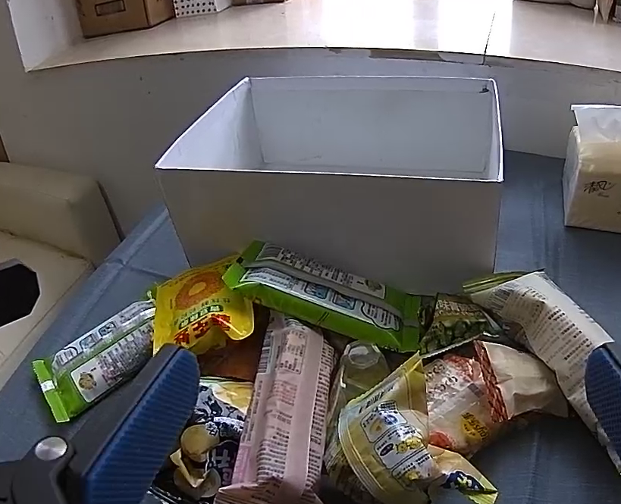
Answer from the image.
Q1. distance from camera to pixel x=519, y=433?
(1) 488 millimetres
(2) 156 millimetres
(3) 276 millimetres
A1. 3

Q2. I want to know how far pixel x=101, y=155 is from the camera.
(1) 868 millimetres
(2) 461 millimetres
A2. 1

Q3. Range to pixel x=478, y=5?
(1) 685 millimetres
(2) 348 millimetres
(3) 177 millimetres
A3. 1

